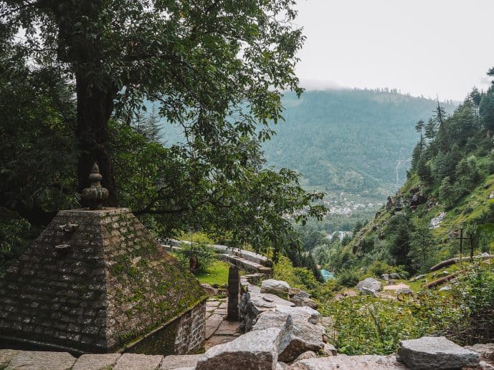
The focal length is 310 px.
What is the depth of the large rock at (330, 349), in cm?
448.4
